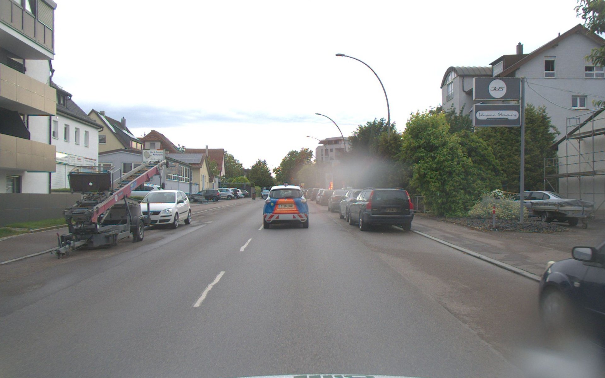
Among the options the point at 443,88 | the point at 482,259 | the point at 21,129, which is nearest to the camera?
the point at 482,259

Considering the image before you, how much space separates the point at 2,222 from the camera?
1736cm

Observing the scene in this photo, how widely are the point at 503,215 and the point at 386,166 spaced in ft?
51.8

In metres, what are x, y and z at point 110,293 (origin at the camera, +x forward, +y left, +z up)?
(7.62, 2.95, -1.53)

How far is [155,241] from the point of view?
15400 millimetres

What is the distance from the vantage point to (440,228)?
17.7m

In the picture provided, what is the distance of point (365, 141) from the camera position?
149 feet

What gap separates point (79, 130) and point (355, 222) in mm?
32870

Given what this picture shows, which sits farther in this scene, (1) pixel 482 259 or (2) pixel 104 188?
(2) pixel 104 188

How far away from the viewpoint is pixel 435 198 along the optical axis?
23.3 meters

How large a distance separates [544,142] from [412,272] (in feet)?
93.0

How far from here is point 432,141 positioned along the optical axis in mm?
23136

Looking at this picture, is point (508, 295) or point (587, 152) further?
point (587, 152)

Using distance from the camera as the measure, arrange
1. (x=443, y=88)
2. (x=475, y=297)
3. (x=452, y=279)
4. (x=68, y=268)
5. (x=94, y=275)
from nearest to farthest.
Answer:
(x=475, y=297)
(x=452, y=279)
(x=94, y=275)
(x=68, y=268)
(x=443, y=88)

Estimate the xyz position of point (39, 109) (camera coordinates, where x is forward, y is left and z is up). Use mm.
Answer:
(24751, 13036, 3531)

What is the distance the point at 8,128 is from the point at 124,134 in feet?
180

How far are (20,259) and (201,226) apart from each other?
965cm

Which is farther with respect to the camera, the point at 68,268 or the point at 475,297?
the point at 68,268

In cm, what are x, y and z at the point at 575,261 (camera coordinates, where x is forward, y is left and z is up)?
(466, -246, -66)

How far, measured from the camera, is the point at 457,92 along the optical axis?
156 feet

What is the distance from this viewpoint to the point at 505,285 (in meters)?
8.03

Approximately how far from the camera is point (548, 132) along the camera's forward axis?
40677 mm

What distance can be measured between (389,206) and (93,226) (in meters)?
9.41
